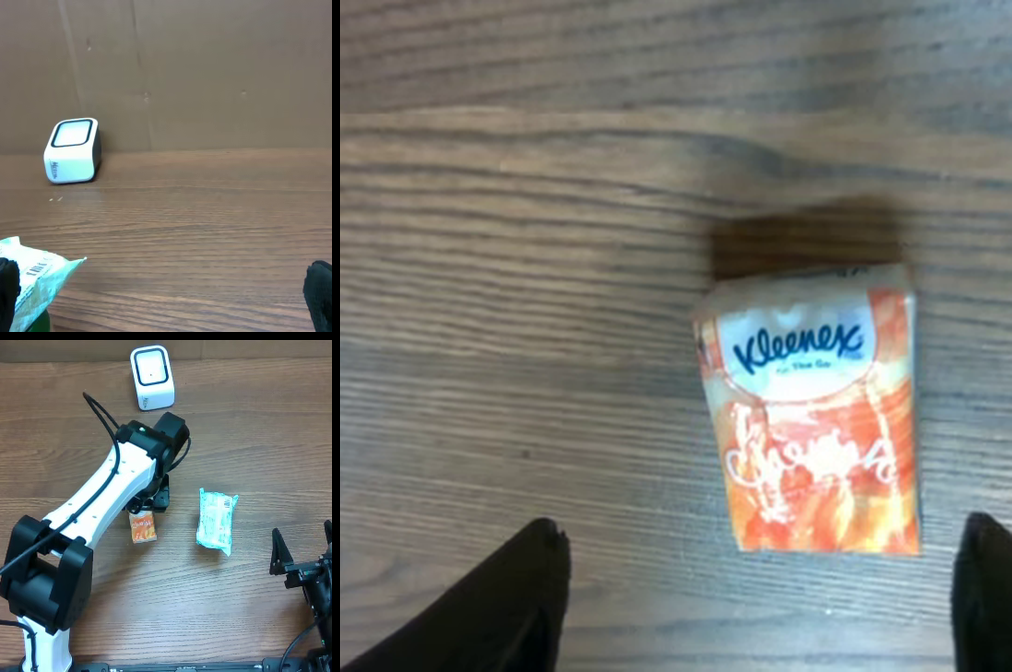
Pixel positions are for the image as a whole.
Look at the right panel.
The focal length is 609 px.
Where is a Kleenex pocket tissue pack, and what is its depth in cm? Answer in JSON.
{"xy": [811, 415], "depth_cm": 14.4}
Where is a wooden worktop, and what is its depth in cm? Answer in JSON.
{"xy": [391, 280], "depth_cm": 18.4}
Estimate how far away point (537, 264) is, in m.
0.174
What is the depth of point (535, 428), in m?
0.198
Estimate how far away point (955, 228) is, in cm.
15.0
